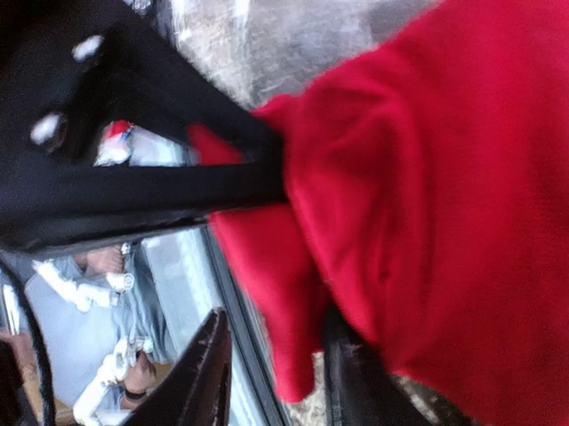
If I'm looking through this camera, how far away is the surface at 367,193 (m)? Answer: 0.062 m
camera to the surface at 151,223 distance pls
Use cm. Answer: 6.2 cm
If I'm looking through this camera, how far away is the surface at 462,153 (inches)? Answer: 1.8 in
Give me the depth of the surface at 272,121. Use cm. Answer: 8.1 cm
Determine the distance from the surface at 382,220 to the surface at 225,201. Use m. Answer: 0.035 m
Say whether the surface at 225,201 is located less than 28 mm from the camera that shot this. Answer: no
